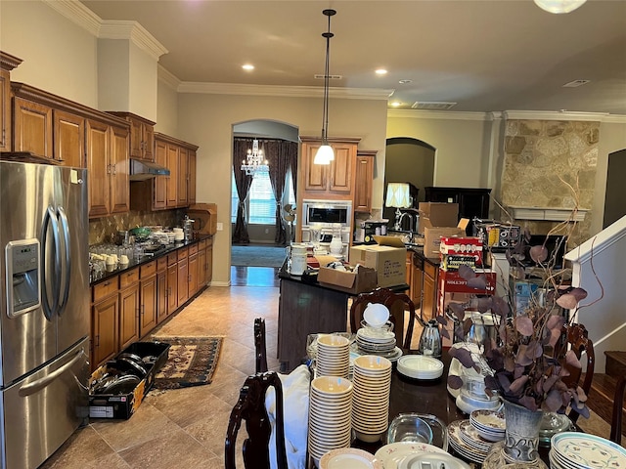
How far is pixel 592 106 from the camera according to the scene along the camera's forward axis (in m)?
7.68

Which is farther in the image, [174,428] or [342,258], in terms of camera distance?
[342,258]

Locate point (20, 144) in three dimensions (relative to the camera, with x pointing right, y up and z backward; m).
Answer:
(-1.97, 0.61, -2.99)

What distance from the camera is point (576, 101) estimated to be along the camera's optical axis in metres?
7.26

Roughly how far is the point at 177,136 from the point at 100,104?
2498 mm

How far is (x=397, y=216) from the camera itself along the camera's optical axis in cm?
779

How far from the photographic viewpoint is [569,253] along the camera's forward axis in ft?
12.8

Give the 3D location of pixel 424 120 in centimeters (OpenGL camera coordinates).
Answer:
(216, 219, -859)

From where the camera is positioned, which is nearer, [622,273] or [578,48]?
[622,273]

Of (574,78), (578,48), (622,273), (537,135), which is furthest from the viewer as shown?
(537,135)

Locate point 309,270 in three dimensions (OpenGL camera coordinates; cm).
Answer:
(-3, -32, -402)

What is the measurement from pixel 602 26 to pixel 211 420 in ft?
15.9

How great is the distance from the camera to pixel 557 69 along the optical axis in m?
5.58

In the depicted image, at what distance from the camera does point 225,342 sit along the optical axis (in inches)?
190

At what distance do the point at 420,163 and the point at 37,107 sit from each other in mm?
7825

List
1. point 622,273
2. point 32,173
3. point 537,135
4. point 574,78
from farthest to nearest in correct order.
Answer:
1. point 537,135
2. point 574,78
3. point 622,273
4. point 32,173

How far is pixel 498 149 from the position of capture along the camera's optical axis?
8492 millimetres

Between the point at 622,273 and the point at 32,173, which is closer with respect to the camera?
the point at 32,173

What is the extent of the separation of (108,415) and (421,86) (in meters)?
5.84

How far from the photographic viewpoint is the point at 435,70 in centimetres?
580

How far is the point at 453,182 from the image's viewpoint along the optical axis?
8.69 metres

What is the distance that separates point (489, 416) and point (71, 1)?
14.9ft

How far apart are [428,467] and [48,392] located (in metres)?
2.33
